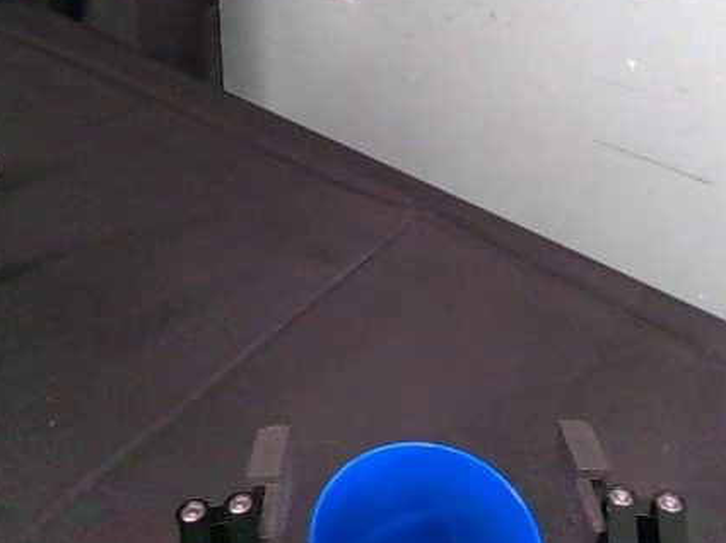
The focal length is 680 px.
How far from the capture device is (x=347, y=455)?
1.078ft

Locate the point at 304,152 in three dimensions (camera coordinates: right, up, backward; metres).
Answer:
(-0.046, 0.095, -0.536)

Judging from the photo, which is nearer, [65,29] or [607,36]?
[607,36]

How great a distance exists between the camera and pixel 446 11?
2.355 ft

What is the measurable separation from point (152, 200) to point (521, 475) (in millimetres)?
307

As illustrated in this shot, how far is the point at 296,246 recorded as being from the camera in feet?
1.462

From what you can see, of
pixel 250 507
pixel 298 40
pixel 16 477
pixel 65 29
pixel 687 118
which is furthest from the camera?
pixel 298 40

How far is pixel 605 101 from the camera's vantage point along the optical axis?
2.132ft

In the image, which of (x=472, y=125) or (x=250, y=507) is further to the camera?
(x=472, y=125)

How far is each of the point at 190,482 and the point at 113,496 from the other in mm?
33

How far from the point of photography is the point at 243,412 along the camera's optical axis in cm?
34.3

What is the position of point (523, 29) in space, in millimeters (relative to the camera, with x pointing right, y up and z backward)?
(165, 248, -671)

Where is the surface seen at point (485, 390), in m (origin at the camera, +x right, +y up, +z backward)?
(0.066, -0.063, -0.363)

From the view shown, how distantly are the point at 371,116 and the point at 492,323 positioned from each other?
519 millimetres

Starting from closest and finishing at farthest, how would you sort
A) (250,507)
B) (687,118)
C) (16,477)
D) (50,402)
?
(250,507)
(16,477)
(50,402)
(687,118)

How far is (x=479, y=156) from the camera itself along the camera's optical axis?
78.1cm

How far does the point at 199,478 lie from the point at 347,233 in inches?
7.86

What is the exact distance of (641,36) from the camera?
59.9cm

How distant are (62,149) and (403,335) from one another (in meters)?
0.314

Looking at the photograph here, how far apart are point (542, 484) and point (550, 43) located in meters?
0.483

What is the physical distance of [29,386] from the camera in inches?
13.64

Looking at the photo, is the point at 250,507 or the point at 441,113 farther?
the point at 441,113

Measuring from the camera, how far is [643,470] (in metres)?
0.330
